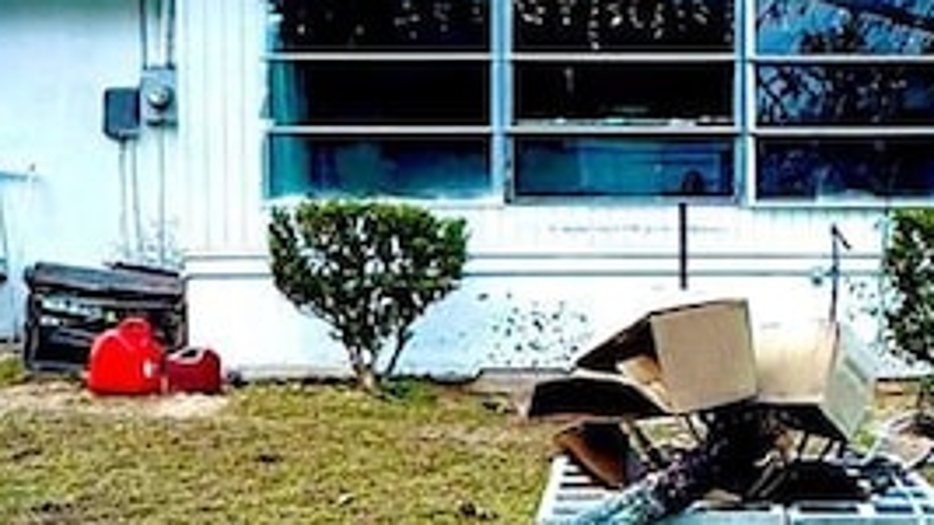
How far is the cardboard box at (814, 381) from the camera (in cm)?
405.1
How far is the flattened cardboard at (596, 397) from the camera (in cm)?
404.5
